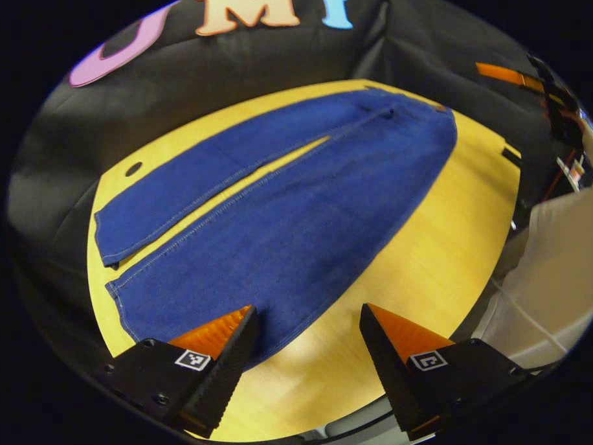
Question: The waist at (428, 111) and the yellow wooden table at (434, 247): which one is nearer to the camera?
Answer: yellow wooden table

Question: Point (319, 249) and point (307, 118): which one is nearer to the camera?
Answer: point (319, 249)

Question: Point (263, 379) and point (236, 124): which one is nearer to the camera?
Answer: point (263, 379)

